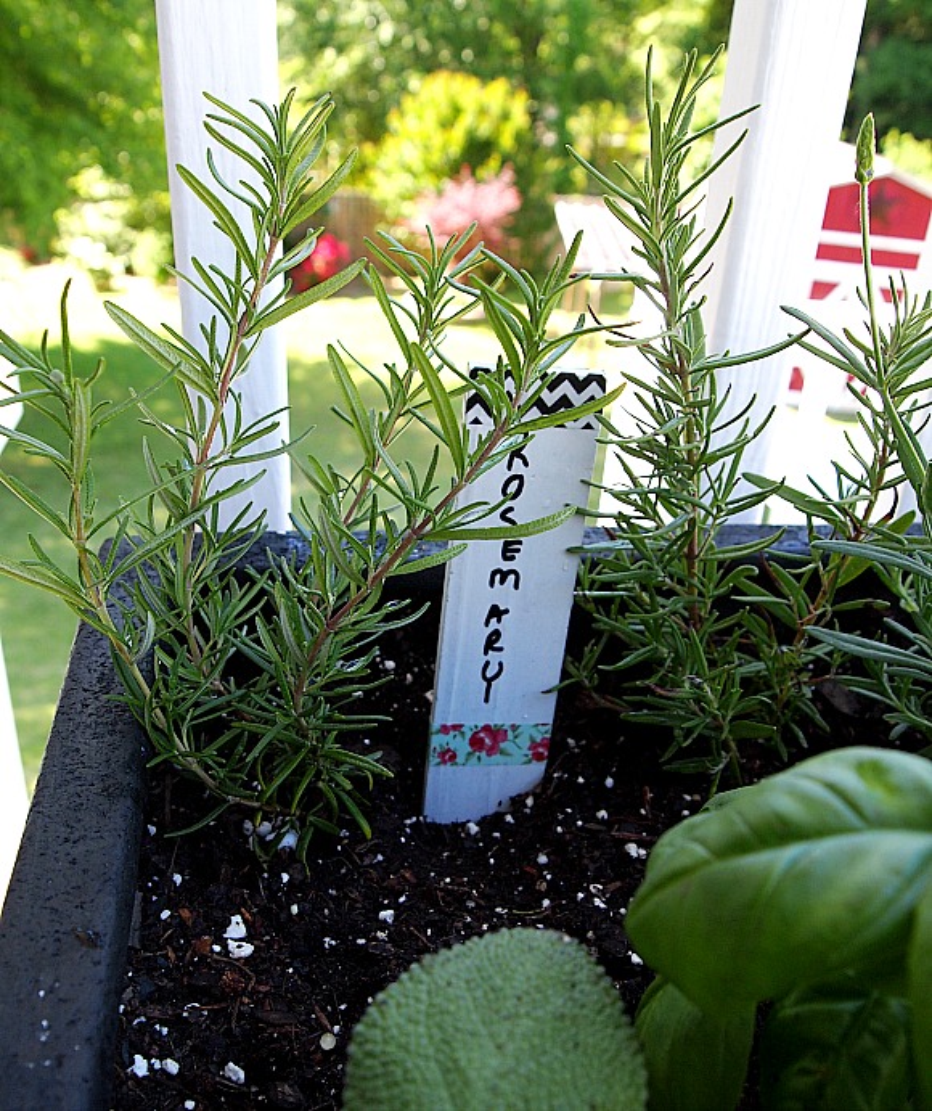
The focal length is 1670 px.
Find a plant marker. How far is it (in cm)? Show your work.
Location: (508, 616)
Edges: (463, 819), (563, 372)
Size in pixels = sqrt((563 - 463)**2 + (819 - 372)**2) = 458 px
True size ~ 13.3 cm
Depth = focal length * true size / size in pixels = 1670 * 13.3 / 458 = 48.5 cm
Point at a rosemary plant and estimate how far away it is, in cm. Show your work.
Location: (682, 494)
Edges: (688, 57), (739, 777)
Size in pixels = sqrt((739 - 688)**2 + (777 - 57)**2) = 722 px
True size ~ 20.7 cm
Depth = focal length * true size / size in pixels = 1670 * 20.7 / 722 = 47.9 cm
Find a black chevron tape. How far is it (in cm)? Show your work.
Location: (548, 399)
Edges: (466, 405), (604, 391)
Size in pixels = sqrt((604 - 466)**2 + (405 - 391)**2) = 139 px
True size ~ 3.7 cm
Depth = focal length * true size / size in pixels = 1670 * 3.7 / 139 = 44.5 cm
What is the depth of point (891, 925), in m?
0.317
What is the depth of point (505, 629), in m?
0.484
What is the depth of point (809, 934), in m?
0.317
